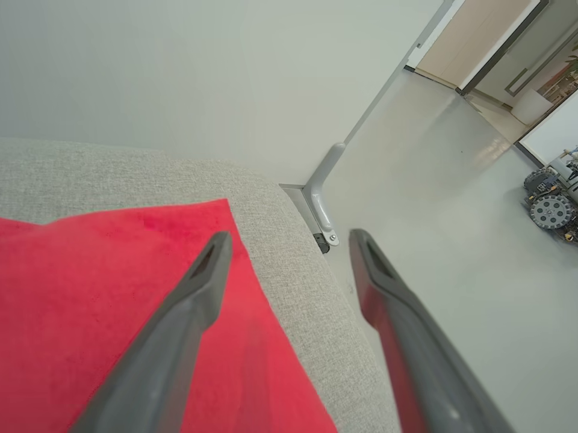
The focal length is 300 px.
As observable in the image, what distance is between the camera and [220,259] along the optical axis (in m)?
0.093

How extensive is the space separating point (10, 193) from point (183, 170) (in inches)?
4.84

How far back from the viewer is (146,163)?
0.823 feet

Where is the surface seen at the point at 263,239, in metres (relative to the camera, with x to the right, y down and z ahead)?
(-0.022, 0.019, 0.255)

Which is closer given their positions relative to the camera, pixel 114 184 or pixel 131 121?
pixel 114 184

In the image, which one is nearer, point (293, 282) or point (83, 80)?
point (293, 282)

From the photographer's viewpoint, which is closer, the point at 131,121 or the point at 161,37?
the point at 161,37

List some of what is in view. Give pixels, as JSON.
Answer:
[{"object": "metal bracket", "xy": [316, 195]}, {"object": "garment", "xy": [44, 313]}, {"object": "pale floor", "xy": [465, 270]}]

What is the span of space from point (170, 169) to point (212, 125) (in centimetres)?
33.8

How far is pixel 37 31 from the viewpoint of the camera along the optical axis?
358mm

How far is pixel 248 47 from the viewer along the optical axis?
0.481 metres

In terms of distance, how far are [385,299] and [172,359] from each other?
0.056 m

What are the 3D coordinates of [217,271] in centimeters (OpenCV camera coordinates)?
(-2.2, 1.7, 8.9)

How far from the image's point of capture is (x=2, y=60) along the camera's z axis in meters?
0.364

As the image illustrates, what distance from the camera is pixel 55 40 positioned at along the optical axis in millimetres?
374

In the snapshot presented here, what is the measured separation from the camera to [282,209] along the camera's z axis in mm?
296

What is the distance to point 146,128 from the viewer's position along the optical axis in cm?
51.4
